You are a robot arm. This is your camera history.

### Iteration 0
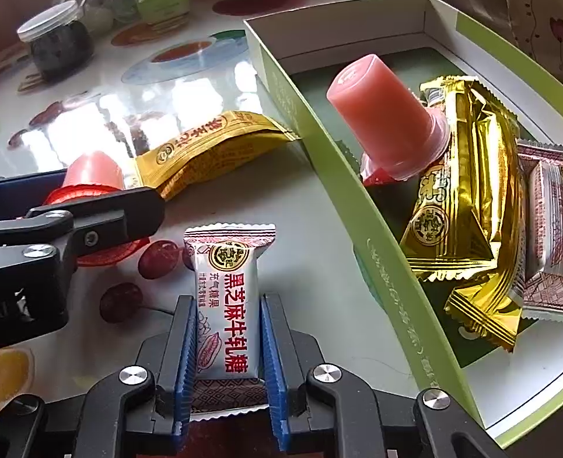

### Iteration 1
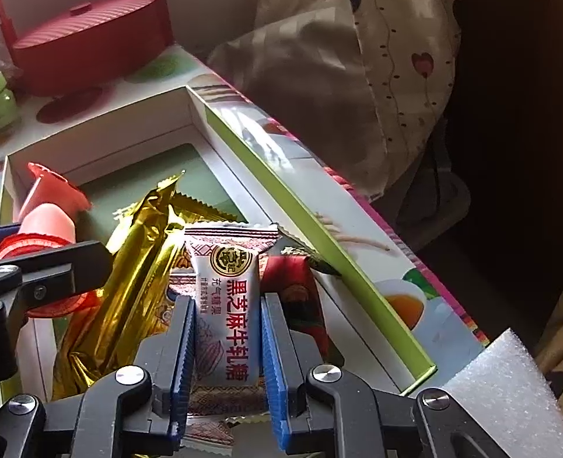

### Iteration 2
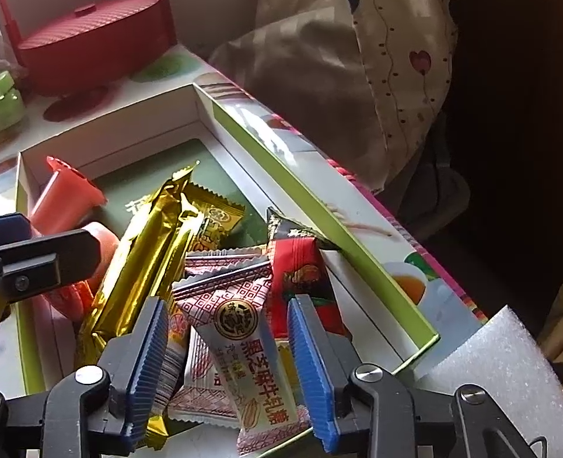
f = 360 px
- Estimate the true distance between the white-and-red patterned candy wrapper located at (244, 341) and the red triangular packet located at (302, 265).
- 3.8cm
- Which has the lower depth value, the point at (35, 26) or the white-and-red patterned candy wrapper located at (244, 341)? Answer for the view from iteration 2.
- the white-and-red patterned candy wrapper located at (244, 341)
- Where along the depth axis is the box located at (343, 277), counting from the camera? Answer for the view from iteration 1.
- 14.5cm
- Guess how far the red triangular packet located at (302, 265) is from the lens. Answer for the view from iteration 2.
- 13.7cm
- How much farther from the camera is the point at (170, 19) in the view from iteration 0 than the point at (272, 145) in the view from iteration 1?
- 5.2cm
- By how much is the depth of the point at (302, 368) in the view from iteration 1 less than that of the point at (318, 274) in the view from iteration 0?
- 5.5cm
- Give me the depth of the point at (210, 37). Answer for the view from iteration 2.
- 61.4cm
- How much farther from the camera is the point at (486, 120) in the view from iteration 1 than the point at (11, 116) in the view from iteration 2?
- 39.0cm
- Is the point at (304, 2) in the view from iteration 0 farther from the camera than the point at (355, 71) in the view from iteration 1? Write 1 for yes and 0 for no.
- 0
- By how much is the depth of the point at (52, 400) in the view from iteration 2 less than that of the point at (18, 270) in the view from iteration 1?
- 2.3cm
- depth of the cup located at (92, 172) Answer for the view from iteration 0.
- 13.1cm
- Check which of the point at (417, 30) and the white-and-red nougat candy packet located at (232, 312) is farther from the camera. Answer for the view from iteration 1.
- the point at (417, 30)
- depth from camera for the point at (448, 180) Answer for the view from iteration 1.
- 64.9cm
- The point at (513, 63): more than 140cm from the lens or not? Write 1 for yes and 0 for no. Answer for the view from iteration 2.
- 0
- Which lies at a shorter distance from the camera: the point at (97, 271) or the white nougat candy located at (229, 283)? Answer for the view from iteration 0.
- the white nougat candy located at (229, 283)
